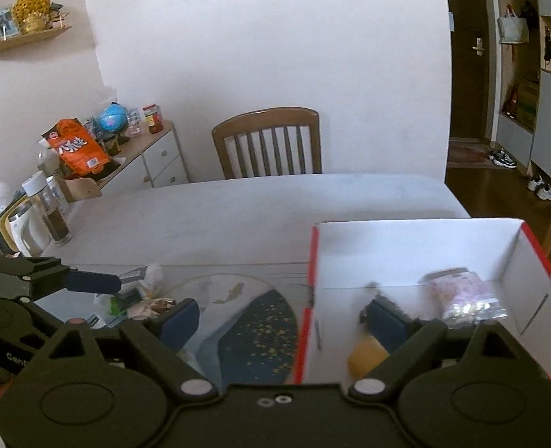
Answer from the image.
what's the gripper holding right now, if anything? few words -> nothing that I can see
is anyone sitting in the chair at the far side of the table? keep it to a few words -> no, it's empty
what's the real distance the spot at (297,212) to the red-and-white cardboard box at pixel (429,249)
Use inches. Number only. -> 11.1
If you measured from the camera, would the spot at (466,110) or the spot at (197,180) be closer? -> spot at (197,180)
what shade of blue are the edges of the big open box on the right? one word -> Red
Ranking the spot at (65,296) and the red-and-white cardboard box at pixel (429,249) by distance from the camera, which comes out farther? -> spot at (65,296)
